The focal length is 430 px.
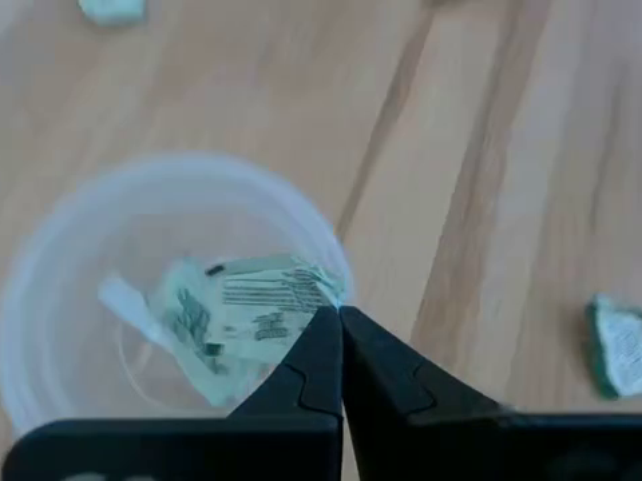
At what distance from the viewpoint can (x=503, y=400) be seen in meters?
0.186

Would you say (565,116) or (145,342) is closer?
(145,342)

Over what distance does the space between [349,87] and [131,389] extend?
17.0 cm

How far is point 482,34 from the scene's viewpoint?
0.800ft

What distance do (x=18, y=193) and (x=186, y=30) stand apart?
0.362ft

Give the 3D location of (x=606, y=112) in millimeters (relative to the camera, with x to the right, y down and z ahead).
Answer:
(154, -69, 244)

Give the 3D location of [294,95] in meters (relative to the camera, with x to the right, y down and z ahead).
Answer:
(-0.013, -0.070, 0.211)

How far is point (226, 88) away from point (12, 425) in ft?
0.543

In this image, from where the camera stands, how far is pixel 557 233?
0.215 m

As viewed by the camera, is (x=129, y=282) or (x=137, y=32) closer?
(x=129, y=282)

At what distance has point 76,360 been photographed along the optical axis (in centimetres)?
16.3

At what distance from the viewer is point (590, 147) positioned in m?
0.234

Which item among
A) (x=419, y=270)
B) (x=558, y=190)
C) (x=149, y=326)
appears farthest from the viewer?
(x=558, y=190)

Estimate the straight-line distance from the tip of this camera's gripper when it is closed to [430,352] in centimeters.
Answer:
9.2

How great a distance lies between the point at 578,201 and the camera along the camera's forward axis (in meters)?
0.223

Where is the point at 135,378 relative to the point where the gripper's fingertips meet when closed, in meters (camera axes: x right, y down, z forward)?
(-0.076, 0.034, 0.055)

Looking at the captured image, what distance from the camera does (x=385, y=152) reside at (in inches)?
8.30

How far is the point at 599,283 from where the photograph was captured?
0.693ft

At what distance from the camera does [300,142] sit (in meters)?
0.204

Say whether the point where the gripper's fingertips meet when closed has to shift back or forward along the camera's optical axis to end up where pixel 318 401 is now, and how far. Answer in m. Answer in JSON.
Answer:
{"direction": "back", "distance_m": 0.048}

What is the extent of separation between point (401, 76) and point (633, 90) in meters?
0.136

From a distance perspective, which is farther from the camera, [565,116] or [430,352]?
[565,116]

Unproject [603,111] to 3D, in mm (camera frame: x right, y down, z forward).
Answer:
(153, -70, 244)

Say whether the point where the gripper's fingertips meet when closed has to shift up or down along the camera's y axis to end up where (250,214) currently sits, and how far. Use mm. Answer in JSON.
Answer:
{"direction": "up", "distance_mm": 32}

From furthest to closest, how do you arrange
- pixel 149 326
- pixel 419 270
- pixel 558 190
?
pixel 558 190 > pixel 419 270 > pixel 149 326

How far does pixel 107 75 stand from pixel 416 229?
0.526 ft

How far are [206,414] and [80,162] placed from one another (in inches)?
4.71
